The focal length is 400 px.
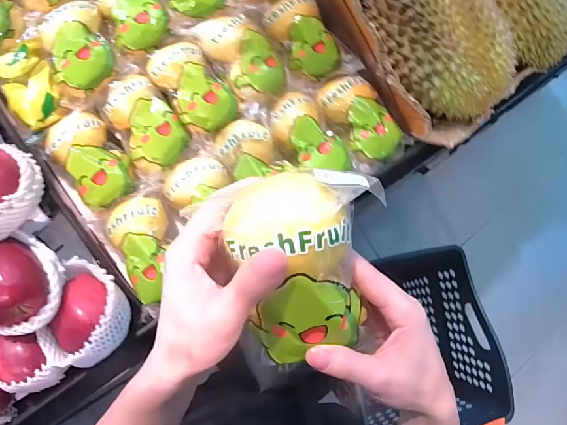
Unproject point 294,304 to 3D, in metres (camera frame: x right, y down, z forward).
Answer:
(0.006, 0.052, 0.225)

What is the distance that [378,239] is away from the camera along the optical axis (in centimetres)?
137.4

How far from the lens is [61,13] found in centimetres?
36.2

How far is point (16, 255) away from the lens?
1.114ft

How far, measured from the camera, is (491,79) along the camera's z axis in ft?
1.418

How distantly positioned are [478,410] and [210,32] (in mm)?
959

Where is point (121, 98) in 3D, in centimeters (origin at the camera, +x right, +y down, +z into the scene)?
(-17.5, -13.4, 41.5)

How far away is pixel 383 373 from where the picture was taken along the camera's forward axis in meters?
0.243

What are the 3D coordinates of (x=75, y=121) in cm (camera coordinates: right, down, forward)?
(-22.5, -11.0, 39.8)

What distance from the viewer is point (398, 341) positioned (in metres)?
0.252

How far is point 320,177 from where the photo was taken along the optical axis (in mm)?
217

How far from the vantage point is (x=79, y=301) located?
382 millimetres

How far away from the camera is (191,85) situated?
0.438m

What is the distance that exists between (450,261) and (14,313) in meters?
1.014
